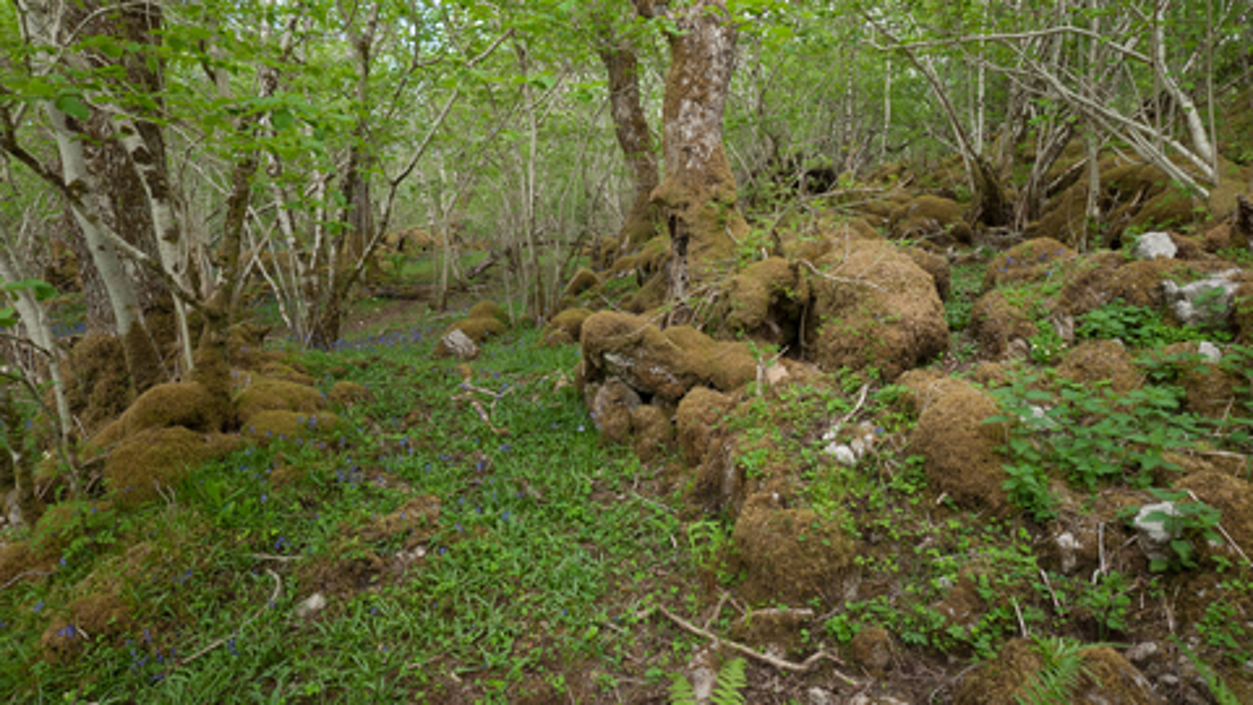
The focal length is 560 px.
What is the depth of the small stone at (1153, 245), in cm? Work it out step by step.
Endpoints: (1134, 246), (1177, 246)
True span ~ 33.7 cm
Apparent span = 1177 - 1134 = 43 px
Depth = focal length * true span / apparent span = 560 * 33.7 / 43 = 438.9 cm
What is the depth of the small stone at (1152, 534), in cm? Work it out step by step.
Endpoints: (1154, 502), (1154, 560)
True span ~ 24.9 cm
Apparent span = 560 - 502 = 58 px
Depth = focal length * true span / apparent span = 560 * 24.9 / 58 = 240.4 cm
